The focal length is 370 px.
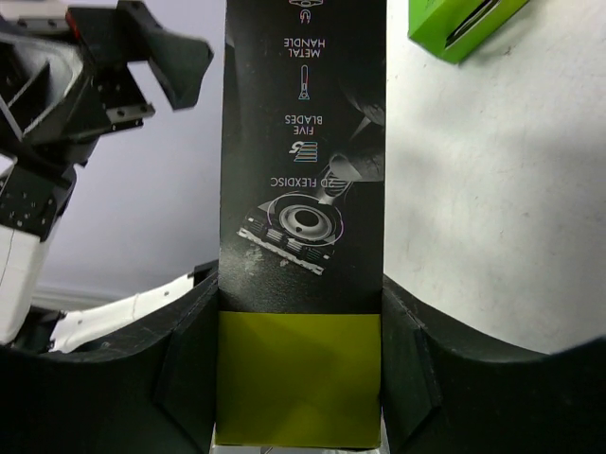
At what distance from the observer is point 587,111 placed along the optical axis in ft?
0.701

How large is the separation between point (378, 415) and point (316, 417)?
0.061 ft

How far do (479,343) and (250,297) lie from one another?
0.067 meters

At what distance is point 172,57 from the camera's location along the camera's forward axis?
0.922ft

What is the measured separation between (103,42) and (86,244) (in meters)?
0.535

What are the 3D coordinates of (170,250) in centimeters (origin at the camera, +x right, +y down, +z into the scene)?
(-27.0, 5.1, 77.3)

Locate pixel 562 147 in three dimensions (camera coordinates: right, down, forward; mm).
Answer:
(158, -48, 223)

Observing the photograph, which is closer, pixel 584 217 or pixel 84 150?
pixel 584 217

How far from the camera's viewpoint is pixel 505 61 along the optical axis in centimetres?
28.0

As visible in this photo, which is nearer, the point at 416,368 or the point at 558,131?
the point at 416,368

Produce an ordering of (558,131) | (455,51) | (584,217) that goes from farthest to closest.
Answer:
(455,51), (558,131), (584,217)

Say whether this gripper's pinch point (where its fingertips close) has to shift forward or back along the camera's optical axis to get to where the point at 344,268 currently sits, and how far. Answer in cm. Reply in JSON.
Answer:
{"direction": "back", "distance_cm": 3.2}

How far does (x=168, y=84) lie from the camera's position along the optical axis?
297 millimetres

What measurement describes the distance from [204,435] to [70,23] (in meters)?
0.323

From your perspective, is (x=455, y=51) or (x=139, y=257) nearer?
(x=455, y=51)

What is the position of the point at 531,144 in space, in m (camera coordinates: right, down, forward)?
(0.152, -0.054, 0.244)

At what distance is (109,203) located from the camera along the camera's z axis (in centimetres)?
69.8

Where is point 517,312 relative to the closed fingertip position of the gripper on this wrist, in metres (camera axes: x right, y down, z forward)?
(0.137, 0.035, 0.079)

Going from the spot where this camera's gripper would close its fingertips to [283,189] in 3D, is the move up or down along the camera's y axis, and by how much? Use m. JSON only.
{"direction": "up", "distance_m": 0.030}

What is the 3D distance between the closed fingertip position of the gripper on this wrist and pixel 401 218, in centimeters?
23.9

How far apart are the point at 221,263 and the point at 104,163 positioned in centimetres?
64.7

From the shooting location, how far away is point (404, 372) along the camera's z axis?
0.291 ft

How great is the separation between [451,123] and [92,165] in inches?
23.83

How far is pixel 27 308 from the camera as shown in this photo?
0.438 metres

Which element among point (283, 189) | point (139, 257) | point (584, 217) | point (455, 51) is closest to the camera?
point (283, 189)

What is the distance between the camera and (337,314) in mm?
116

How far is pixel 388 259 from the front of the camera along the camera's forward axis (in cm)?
36.9
